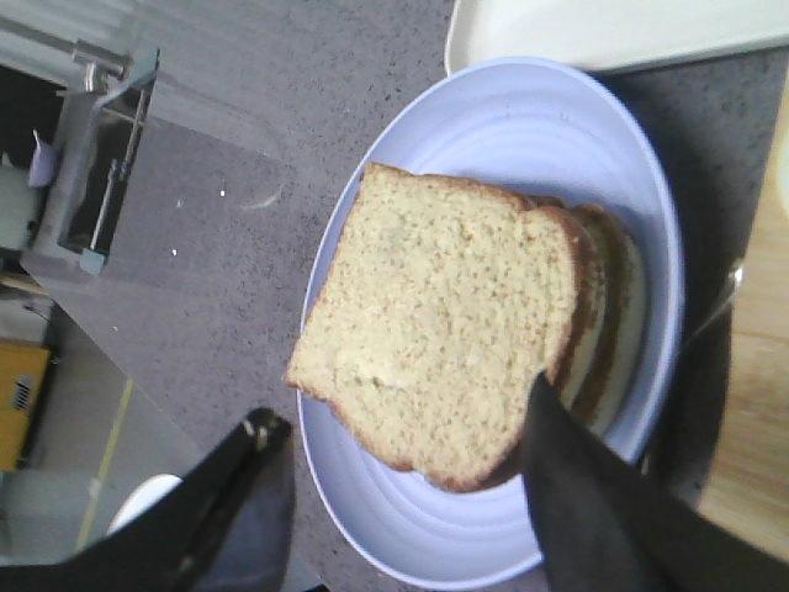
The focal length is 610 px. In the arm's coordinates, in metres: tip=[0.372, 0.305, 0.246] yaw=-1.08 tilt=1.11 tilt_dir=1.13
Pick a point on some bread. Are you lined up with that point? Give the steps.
Bread: at (444, 333)
Going straight down, the gripper lands at: (704, 490)
Offset right in the picture ~ -0.060 m
Offset up in the picture ~ 0.058 m
Picture right, in the arm's axes = (cos(yaw), sin(yaw)) = (cos(-1.08), sin(-1.08)) = (0.471, -0.882)
Picture up, in the arm's axes = (-sin(yaw), cos(yaw)) = (0.882, 0.471)
Move = offset right * picture right + offset up * picture up = -0.060 * (0.471, -0.882) + 0.058 * (0.882, 0.471) = (0.023, 0.080) m
Goal = tip + move = (0.372, 0.305) + (0.023, 0.080) = (0.395, 0.385) m
Length of the move = sqrt(0.023**2 + 0.080**2) = 0.083 m
Lined up (within 0.02 m)? 0.083 >= 0.02, so no
